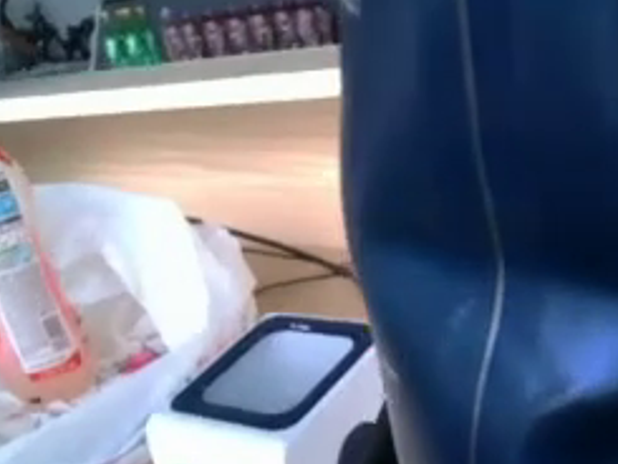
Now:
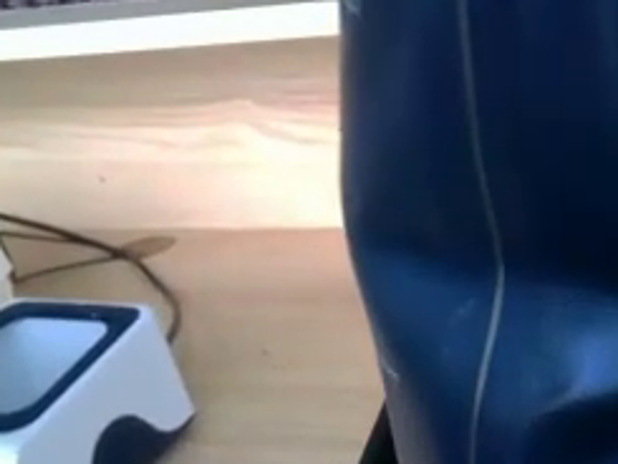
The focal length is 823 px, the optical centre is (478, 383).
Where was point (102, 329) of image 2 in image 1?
[349, 344]
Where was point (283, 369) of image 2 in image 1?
hidden
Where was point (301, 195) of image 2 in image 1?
hidden
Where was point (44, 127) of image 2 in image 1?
[282, 156]
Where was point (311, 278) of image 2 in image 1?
hidden
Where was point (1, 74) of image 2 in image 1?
[250, 109]
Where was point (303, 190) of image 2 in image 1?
hidden
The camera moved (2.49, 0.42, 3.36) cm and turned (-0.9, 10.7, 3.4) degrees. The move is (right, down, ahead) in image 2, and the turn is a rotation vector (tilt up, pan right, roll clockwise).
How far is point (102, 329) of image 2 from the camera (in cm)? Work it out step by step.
Same point in image 1: (349, 344)
Lens distortion: small
Corrected for the turn = (349, 344) rotated by (0.9, -10.7, -3.4) degrees = (182, 342)
Parallax in x = 182 − 102 = 80 px
Pixels from centre = 182 − 478 = -296 px
Depth = (focal length × move right − pixels from centre × move ahead) ÷ parallax = (823 × 2.49 − (-296) × 3.36) ÷ 80 = (2049.27 − (-994.56)) ÷ 80 = 3043.83 ÷ 80 = 38.0 cm
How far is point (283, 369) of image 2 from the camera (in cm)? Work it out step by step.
Same point in image 1: hidden, so can't triangulate
Depth ≈ 46.1 cm
